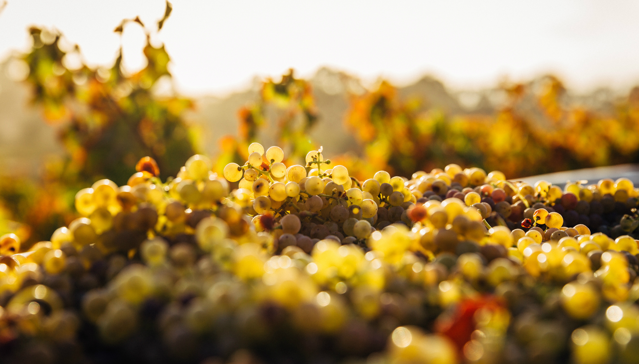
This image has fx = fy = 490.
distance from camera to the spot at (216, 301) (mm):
178
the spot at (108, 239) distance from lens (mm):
212
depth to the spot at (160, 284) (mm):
187
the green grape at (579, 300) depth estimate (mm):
183
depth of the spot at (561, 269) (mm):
208
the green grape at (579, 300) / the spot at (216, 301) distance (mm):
135
